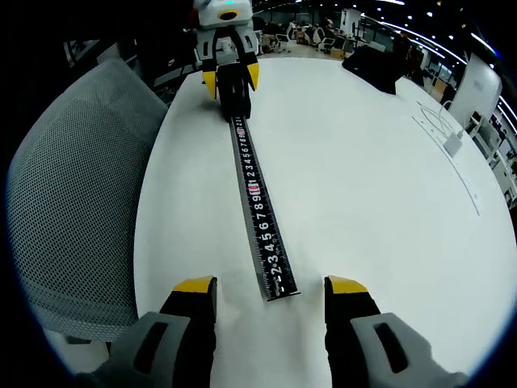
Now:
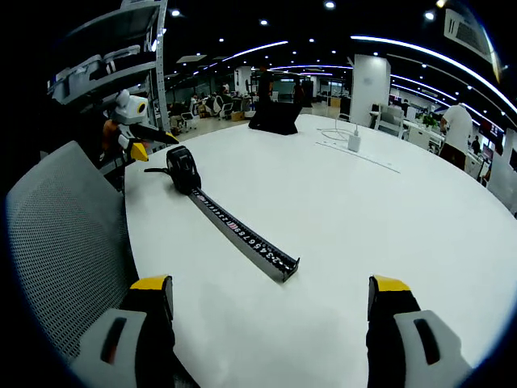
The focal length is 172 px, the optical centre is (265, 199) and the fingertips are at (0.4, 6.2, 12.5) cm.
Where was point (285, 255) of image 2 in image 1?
[290, 271]
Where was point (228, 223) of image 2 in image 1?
[250, 182]
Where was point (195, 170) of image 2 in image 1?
[247, 94]
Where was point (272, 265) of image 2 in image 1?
[265, 276]
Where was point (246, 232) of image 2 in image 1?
[265, 207]
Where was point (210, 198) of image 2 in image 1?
[250, 136]
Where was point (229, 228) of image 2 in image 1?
[248, 191]
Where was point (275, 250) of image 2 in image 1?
[282, 257]
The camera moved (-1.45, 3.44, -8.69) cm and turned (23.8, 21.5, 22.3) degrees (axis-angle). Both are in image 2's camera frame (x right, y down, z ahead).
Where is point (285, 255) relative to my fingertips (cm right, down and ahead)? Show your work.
In image 1: (290, 271)
Lens distortion: small
Corrected for the turn = (290, 271) rotated by (-23.8, -21.5, -22.3) degrees = (273, 368)
Parallax in y = 368 - 255 = 113 px
Pixels from centre = 368 - 199 = 169 px
Depth = (focal length · move down - pixels from centre · move ahead) / parallax = (172 · 3.44 - 169 · (-8.69)) / 113 = (591.68 - (-1468.61)) / 113 = 2060.29 / 113 = 18.2 cm
Right of the camera ≈ 2.2 cm
Down from the camera ≈ 6.2 cm
From the fingertips = (right, down, depth) - fingertips = (2.2, 6.2, 18.2) - (0.4, 6.2, 12.5) = (1.8, 0.0, 5.7) cm
If I closed now, would that point be between the fingertips? no
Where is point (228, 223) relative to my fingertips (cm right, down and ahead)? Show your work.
In image 1: (250, 182)
Lens distortion: small
Corrected for the turn = (250, 182) rotated by (-23.8, -21.5, -22.3) degrees = (186, 280)
Parallax in y = 280 - 223 = 57 px
Pixels from centre = 280 - 199 = 81 px
Depth = (focal length · move down - pixels from centre · move ahead) / parallax = (172 · 3.44 - 81 · (-8.69)) / 57 = (591.68 - (-703.89)) / 57 = 1295.57 / 57 = 22.7 cm
Right of the camera ≈ -5.0 cm
Down from the camera ≈ 3.3 cm
From the fingertips = (right, down, depth) - fingertips = (-5.0, 3.3, 22.7) - (0.4, 6.2, 12.5) = (-5.4, -2.9, 10.2) cm
If I closed now, would that point be between the fingertips? no
